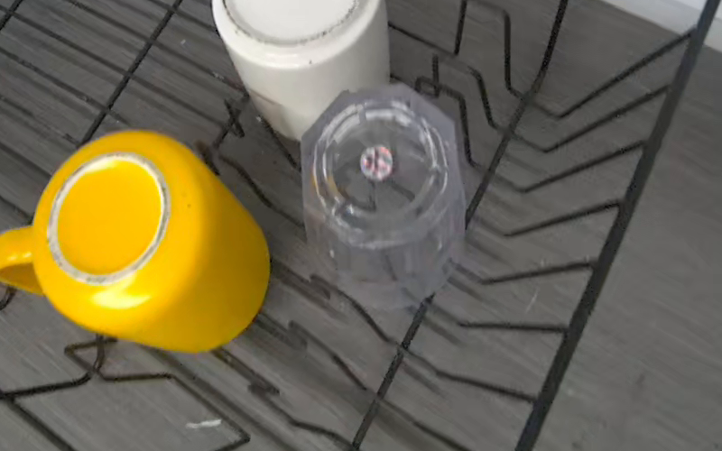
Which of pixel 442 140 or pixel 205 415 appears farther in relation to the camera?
pixel 205 415

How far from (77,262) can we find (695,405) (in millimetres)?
298

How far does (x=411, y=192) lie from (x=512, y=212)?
5.30 inches

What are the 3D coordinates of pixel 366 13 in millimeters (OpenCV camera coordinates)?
(2, -89, 265)

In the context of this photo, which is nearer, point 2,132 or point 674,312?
point 674,312

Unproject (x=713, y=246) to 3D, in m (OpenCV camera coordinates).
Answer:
(0.190, 0.009, 0.339)

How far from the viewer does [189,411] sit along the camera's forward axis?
33.1 centimetres

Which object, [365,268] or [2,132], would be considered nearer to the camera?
[365,268]

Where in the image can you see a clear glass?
(382, 196)

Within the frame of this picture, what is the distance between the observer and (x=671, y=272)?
0.338 m

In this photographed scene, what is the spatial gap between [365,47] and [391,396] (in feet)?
0.554

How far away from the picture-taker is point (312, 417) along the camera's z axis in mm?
326

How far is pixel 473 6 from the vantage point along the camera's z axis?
389 millimetres

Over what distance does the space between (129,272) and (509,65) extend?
255 millimetres

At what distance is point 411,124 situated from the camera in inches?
9.40

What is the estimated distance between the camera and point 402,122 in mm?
239

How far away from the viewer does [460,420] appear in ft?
1.058

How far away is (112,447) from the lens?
13.04 inches
